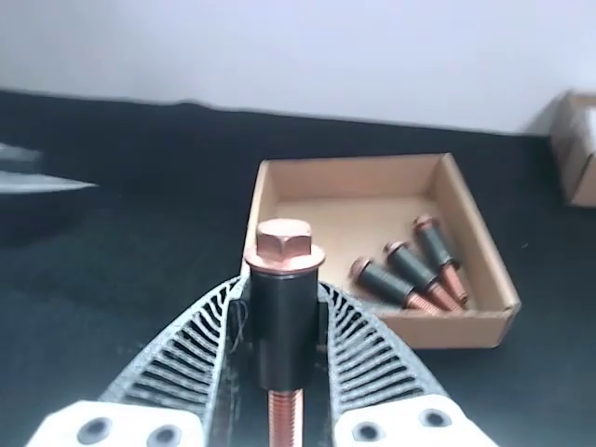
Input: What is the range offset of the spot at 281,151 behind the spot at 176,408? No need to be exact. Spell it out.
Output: thirty-six centimetres
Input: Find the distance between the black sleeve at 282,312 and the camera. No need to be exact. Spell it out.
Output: eleven centimetres
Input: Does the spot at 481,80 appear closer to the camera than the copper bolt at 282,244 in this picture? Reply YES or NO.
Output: NO
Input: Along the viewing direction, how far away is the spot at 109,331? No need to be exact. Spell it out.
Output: thirty centimetres
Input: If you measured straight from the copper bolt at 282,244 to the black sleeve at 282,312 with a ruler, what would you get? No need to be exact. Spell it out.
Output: two centimetres
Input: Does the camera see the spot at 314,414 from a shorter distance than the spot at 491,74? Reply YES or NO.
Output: YES
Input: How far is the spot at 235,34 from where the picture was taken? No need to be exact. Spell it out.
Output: forty-five centimetres
